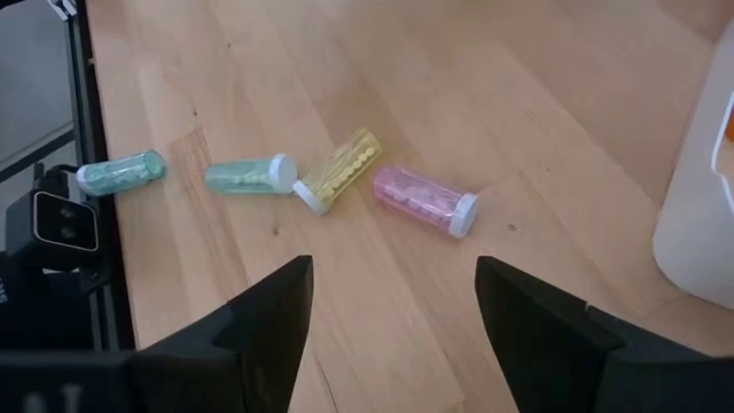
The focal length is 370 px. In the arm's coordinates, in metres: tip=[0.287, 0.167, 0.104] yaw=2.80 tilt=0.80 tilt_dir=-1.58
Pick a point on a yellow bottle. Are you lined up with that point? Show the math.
Yellow bottle: pixel (329, 178)
Spot straight below the gripper: (449, 312)
Gap right in the image ≈ -0.070 m
Gap up in the image ≈ 0.087 m
Image right, in the arm's axes = (cos(yaw), sin(yaw)) = (cos(2.80), sin(2.80)) = (-0.942, 0.335)
Image up, in the arm's axes = (-sin(yaw), cos(yaw)) = (-0.335, -0.942)
Move = gap right * image right + gap up * image up = -0.070 * (-0.942, 0.335) + 0.087 * (-0.335, -0.942) = (0.037, -0.105) m
Target = tip + move = (0.287, 0.167) + (0.037, -0.105) = (0.324, 0.062) m
Length of the move = sqrt(0.037^2 + (-0.105)^2) = 0.111 m
Lined up (within 0.02 m)? 0.111 >= 0.02, so no
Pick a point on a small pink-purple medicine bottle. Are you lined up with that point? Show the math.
Small pink-purple medicine bottle: pixel (442, 205)
Spot straight below the gripper: (449, 312)
Gap right in the image ≈ 0.002 m
Gap up in the image ≈ 0.058 m
Image right, in the arm's axes = (cos(yaw), sin(yaw)) = (cos(2.80), sin(2.80)) = (-0.942, 0.335)
Image up, in the arm's axes = (-sin(yaw), cos(yaw)) = (-0.335, -0.942)
Move = gap right * image right + gap up * image up = 0.002 * (-0.942, 0.335) + 0.058 * (-0.335, -0.942) = (-0.021, -0.054) m
Target = tip + move = (0.287, 0.167) + (-0.021, -0.054) = (0.266, 0.113) m
Length of the move = sqrt((-0.021)^2 + (-0.054)^2) = 0.058 m
Lined up (within 0.02 m)? 0.058 >= 0.02, so no
